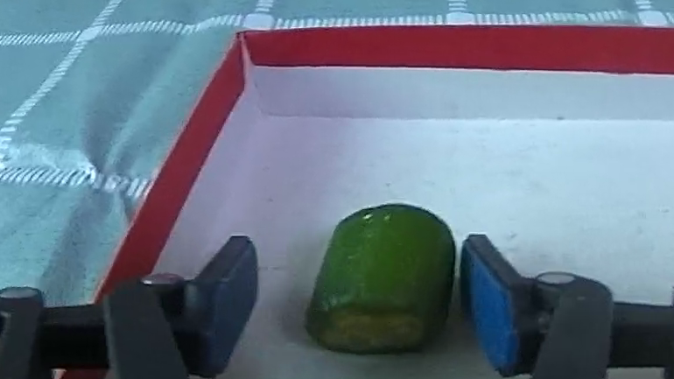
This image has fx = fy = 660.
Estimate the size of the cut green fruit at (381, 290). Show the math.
Real size ≈ 3.7 cm
Edges: (367, 353), (401, 204)
Size in pixels = √((401 − 367)² + (353 − 204)²) = 153 px
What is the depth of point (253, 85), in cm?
22.7
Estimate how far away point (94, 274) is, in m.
0.182
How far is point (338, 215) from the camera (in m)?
0.195
